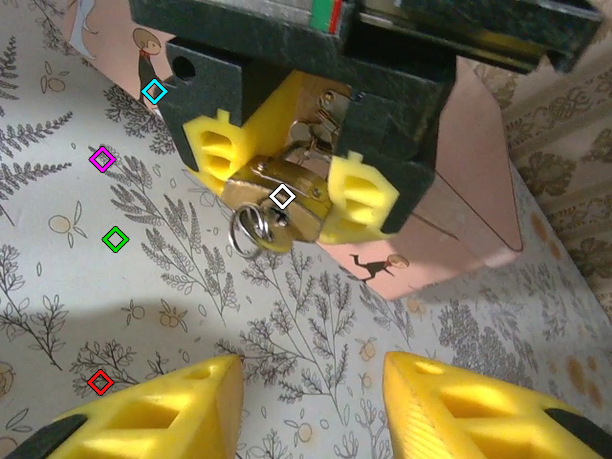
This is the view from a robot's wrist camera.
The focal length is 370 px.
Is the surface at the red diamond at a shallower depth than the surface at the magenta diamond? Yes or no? yes
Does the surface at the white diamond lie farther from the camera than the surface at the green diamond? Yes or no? no
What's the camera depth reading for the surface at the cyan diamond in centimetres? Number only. 9.6
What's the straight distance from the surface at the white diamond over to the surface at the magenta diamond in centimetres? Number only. 13.1
